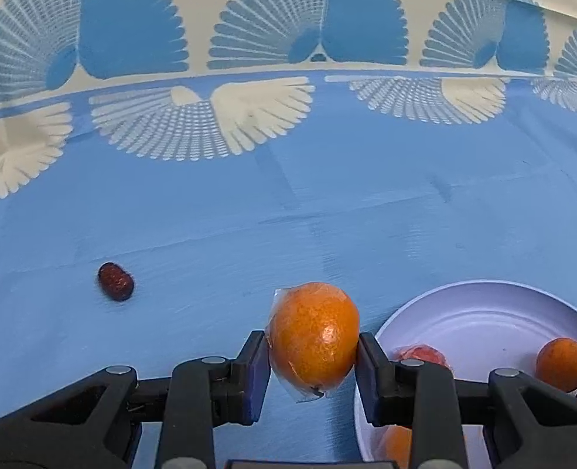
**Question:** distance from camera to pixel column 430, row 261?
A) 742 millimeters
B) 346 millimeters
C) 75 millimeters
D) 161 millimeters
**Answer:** B) 346 millimeters

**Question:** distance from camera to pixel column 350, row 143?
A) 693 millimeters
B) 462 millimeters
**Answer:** B) 462 millimeters

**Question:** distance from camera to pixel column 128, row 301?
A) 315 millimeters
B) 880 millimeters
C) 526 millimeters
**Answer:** A) 315 millimeters

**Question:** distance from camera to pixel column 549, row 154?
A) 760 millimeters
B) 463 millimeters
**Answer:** B) 463 millimeters

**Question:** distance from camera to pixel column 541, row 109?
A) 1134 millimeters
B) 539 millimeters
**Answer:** B) 539 millimeters

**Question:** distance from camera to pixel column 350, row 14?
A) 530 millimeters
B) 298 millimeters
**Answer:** A) 530 millimeters

